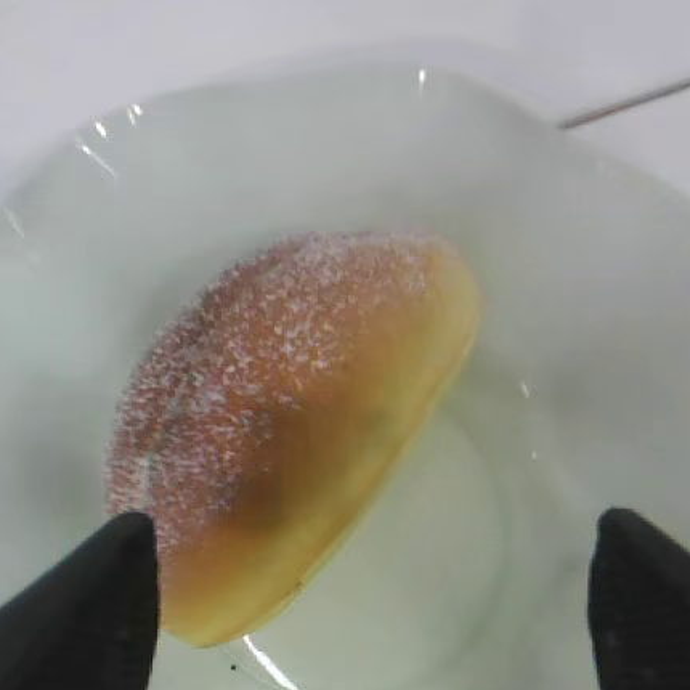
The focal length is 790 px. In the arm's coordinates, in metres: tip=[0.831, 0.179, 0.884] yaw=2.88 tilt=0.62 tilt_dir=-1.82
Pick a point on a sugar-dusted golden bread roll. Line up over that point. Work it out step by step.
Sugar-dusted golden bread roll: at (294, 427)
Spot straight below the gripper: (372, 565)
Offset right in the picture ≈ -0.017 m
Offset up in the picture ≈ 0.028 m
Picture right, in the arm's axes = (cos(yaw), sin(yaw)) = (cos(2.88), sin(2.88)) = (-0.966, 0.259)
Picture up, in the arm's axes = (-sin(yaw), cos(yaw)) = (-0.259, -0.966)
Move = offset right · picture right + offset up · picture up = -0.017 · (-0.966, 0.259) + 0.028 · (-0.259, -0.966) = (0.009, -0.031) m
Goal = tip + move = (0.831, 0.179) + (0.009, -0.031) = (0.840, 0.148) m
Length of the move = √(0.009² + (-0.031)²) = 0.032 m
Already lined up (within 0.02 m)? 0.032 ≥ 0.02, so no
